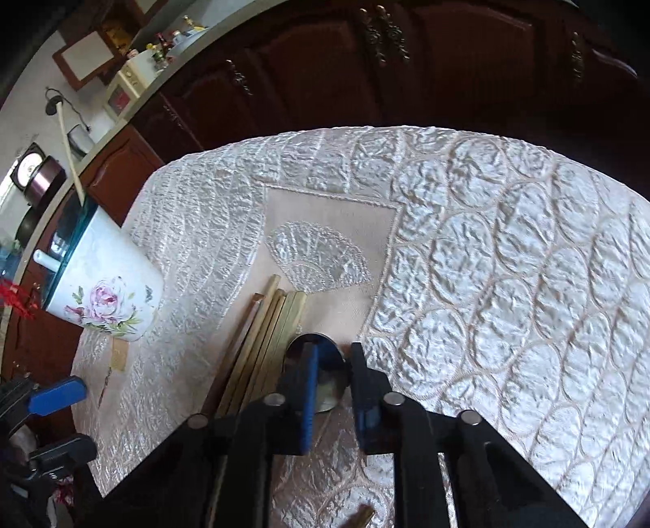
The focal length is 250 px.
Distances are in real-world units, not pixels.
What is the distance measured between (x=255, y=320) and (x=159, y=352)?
0.113 meters

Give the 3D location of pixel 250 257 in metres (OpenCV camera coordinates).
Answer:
(-0.057, -0.024, 0.179)

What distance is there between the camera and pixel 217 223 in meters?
0.207

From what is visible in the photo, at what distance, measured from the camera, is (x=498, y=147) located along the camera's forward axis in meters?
0.091

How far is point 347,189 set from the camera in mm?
136

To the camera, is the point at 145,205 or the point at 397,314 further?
the point at 145,205

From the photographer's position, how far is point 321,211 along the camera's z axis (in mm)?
148

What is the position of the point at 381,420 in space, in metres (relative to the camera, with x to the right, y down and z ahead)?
(0.018, 0.044, 0.075)

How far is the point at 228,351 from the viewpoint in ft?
0.501

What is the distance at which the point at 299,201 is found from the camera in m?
0.157

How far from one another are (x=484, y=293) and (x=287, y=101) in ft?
2.377

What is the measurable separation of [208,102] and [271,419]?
0.947 meters

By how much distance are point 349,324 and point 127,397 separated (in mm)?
231

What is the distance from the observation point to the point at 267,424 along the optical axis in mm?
68

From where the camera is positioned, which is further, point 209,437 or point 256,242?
point 256,242

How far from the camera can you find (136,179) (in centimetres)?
89.8

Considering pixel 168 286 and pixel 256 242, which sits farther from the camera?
pixel 168 286

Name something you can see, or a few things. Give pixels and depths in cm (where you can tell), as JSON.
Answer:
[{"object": "steel spoon", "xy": [330, 377], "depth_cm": 11.8}, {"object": "holder", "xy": [105, 300]}, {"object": "chopsticks", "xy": [260, 336], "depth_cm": 14.8}, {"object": "quilted cream cloth", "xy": [508, 263], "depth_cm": 9.4}]
